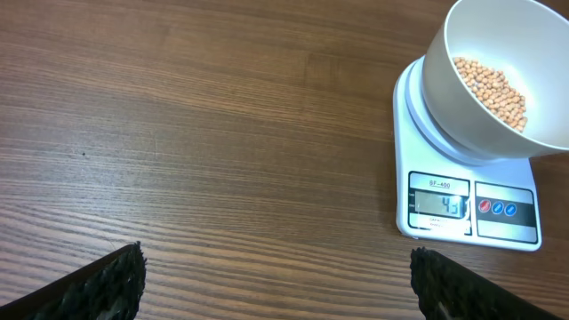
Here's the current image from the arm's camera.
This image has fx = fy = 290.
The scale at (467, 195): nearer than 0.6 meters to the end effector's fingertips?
yes
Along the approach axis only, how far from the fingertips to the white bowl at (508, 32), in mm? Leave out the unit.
260
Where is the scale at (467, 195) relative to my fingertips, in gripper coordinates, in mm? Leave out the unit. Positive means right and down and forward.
[181, 85, 171]
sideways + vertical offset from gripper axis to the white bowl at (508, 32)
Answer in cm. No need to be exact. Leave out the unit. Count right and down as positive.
[24, -6]
